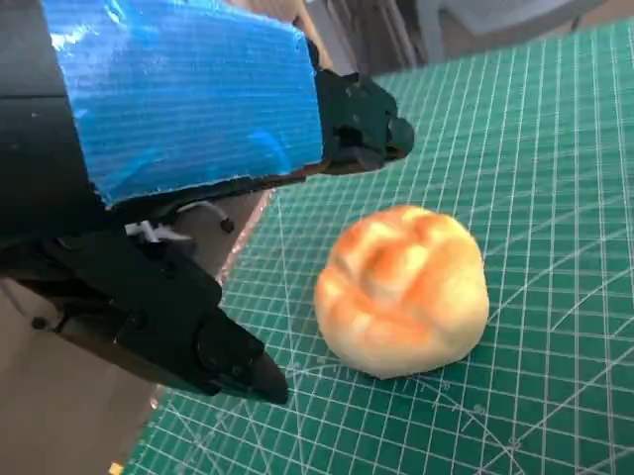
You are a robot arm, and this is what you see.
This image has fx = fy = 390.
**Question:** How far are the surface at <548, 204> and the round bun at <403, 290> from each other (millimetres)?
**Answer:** 98 millimetres

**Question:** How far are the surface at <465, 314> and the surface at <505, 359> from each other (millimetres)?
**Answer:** 31 millimetres

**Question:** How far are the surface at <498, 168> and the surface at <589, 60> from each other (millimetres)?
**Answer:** 98 millimetres

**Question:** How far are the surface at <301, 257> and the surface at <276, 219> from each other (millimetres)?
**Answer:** 49 millimetres

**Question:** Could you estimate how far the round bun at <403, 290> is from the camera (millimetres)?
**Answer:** 149 millimetres

